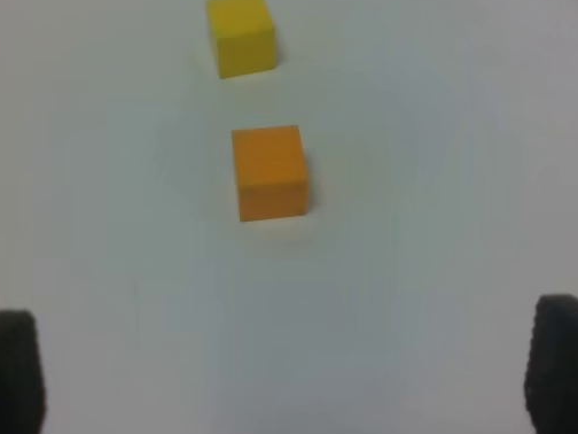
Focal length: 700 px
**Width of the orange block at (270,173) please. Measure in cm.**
approximately 4 cm

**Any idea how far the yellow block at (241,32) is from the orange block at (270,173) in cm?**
approximately 12 cm

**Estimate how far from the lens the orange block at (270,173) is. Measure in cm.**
approximately 39 cm

